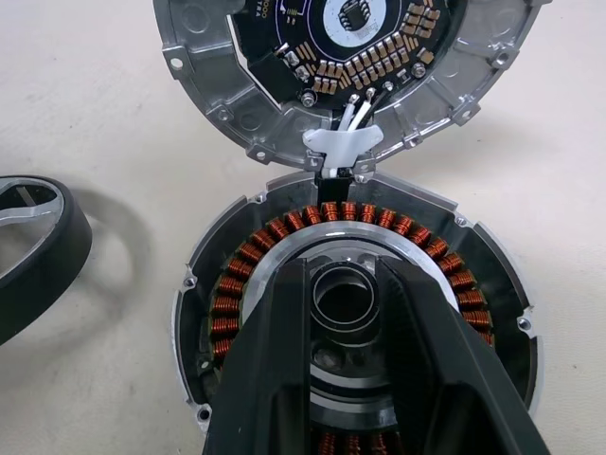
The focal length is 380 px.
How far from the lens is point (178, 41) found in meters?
0.088

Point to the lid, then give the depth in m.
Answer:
(327, 57), 0.099 m

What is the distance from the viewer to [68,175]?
6.30 inches

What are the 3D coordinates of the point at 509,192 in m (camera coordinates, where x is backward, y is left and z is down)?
(-0.152, -0.087, -0.014)

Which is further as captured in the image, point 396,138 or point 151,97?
point 151,97

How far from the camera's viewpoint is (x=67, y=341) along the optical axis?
0.391 ft

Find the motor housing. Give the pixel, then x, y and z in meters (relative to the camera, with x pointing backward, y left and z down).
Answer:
(355, 314), at (-0.095, -0.014, 0.022)

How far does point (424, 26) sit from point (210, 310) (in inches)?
3.70

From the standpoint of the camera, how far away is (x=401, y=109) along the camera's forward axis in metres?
0.109

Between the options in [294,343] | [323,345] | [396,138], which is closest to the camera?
[294,343]

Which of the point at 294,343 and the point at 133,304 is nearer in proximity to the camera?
the point at 294,343

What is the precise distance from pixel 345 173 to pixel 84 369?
0.335 ft

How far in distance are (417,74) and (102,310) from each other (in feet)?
0.407

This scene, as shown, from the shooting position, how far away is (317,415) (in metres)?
0.088

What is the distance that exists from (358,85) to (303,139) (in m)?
0.022

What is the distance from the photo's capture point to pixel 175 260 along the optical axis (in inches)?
5.38

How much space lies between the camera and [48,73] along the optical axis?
0.666 feet

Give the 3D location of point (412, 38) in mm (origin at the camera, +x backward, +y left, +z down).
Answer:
(-98, -30, -50)

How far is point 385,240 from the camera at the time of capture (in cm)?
11.2
